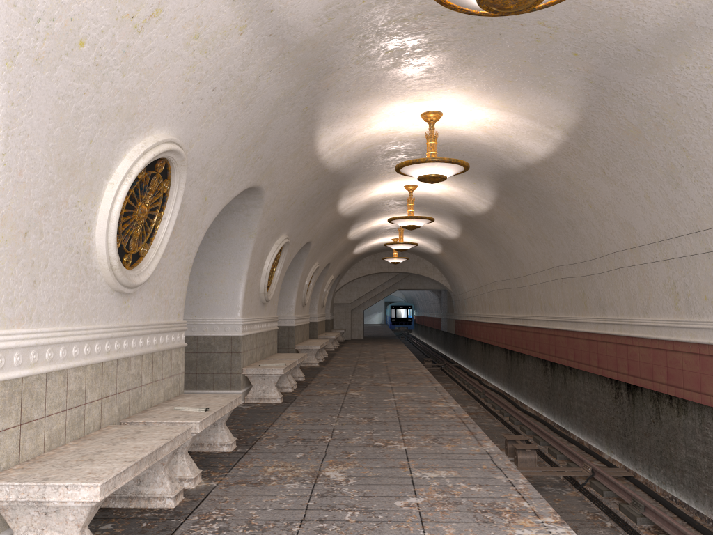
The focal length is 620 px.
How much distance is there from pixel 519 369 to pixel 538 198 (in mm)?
6847

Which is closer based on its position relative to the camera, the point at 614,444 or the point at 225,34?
the point at 225,34

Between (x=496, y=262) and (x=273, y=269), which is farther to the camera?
(x=496, y=262)

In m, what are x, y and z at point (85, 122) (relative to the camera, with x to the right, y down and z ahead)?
(-1.56, -0.83, 3.55)

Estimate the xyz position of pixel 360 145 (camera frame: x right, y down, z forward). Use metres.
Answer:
(0.06, -1.82, 9.25)

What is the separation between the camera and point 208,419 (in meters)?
4.91

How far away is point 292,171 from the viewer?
326 inches

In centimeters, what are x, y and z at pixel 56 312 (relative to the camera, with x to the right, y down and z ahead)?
(-182, 27, 374)

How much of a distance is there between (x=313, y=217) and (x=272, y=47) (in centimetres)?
701

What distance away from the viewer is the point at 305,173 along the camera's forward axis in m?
8.90

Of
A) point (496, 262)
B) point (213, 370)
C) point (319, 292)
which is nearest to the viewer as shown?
point (213, 370)

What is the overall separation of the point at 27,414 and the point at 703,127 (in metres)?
5.85

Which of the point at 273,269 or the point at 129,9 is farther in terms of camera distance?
the point at 273,269

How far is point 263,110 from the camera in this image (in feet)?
19.4

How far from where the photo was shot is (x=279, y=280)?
1195 cm

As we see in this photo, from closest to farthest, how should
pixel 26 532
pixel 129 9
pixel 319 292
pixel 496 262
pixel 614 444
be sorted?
pixel 26 532 → pixel 129 9 → pixel 614 444 → pixel 496 262 → pixel 319 292

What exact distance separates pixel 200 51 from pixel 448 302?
89.2 feet

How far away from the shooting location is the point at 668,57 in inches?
206

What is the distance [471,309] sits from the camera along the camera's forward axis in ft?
75.7

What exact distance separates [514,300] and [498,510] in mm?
12188

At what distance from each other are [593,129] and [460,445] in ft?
12.9

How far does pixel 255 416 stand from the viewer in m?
7.78

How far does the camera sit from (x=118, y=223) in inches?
164
